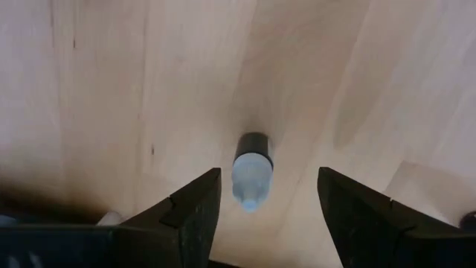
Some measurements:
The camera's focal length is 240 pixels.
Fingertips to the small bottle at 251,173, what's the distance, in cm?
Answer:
Close to 1.5 centimetres.
